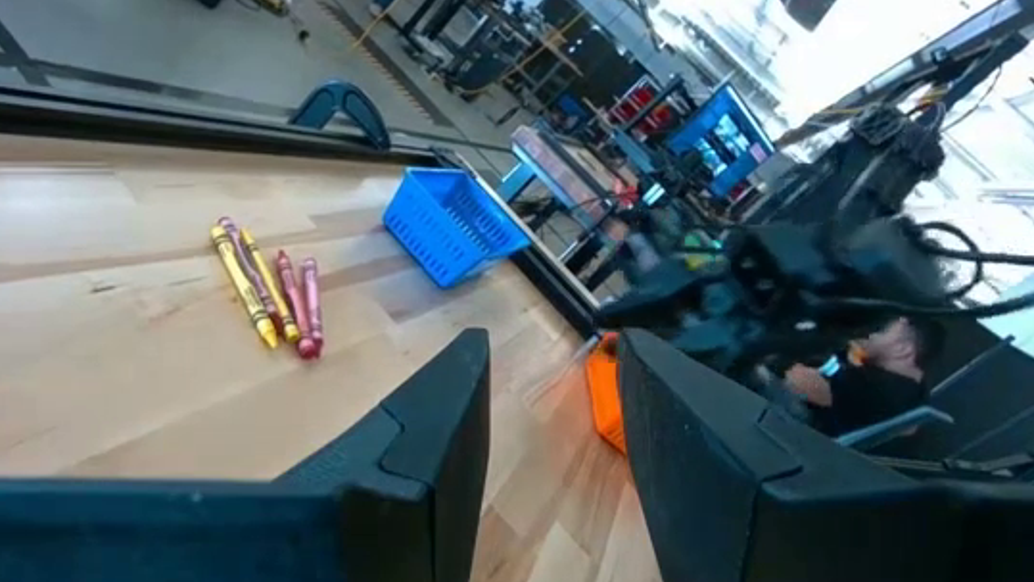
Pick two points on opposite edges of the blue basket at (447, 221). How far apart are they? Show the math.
Real size ≈ 11.0 cm
Edges: (404, 172), (487, 265)
Size in the image = √((487 − 404)² + (265 − 172)²) = 125 px
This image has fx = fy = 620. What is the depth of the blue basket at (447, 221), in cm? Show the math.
Depth = focal length × real size ÷ size in the image = 620 × 11.0 ÷ 125 = 54.6 cm
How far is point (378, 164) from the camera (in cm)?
68.2
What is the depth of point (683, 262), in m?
0.42
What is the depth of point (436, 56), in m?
4.74
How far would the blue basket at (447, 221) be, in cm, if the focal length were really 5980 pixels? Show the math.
Depth = focal length × real size ÷ size in the image = 5980 × 11.0 ÷ 125 = 526.2 cm
